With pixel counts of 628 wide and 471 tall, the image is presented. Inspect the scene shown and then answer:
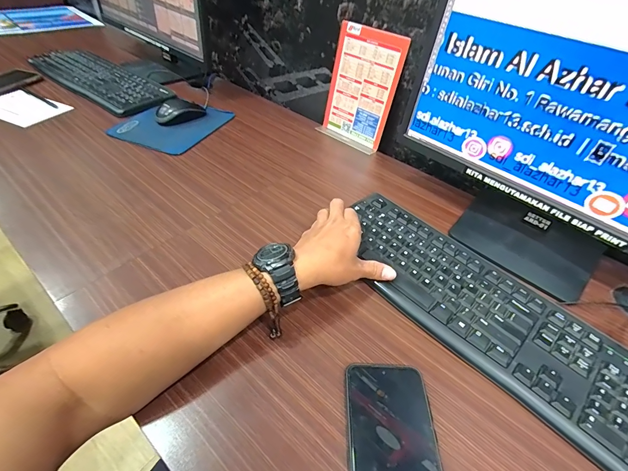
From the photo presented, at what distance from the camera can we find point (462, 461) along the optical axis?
28.8 cm

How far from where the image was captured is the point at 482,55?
420mm

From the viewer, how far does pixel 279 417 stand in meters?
0.305

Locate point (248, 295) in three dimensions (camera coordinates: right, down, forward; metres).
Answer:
(-0.064, 0.058, 0.310)

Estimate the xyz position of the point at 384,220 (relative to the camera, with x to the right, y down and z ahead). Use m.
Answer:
(0.109, -0.022, 0.490)

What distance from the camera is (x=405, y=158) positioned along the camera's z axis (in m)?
0.685

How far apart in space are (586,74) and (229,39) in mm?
812

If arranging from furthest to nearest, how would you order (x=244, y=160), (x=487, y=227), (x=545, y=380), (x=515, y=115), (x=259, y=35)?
1. (x=259, y=35)
2. (x=244, y=160)
3. (x=487, y=227)
4. (x=515, y=115)
5. (x=545, y=380)

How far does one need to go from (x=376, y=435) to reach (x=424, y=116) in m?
0.448

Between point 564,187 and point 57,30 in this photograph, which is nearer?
point 564,187

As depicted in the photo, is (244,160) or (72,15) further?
(72,15)

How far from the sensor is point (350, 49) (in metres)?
0.635

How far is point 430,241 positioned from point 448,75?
240 millimetres

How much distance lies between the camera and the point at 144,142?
62.5cm

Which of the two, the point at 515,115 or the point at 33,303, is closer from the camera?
the point at 515,115

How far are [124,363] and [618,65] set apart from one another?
567 mm

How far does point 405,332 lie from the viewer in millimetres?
378

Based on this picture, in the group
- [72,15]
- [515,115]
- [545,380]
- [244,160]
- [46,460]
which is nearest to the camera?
[46,460]

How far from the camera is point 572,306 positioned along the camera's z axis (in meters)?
0.419

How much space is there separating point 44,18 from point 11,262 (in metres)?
0.926

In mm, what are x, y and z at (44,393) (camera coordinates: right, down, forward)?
(-200, 117, 236)

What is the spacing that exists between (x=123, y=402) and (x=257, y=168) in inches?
16.47

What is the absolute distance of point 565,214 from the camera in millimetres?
432
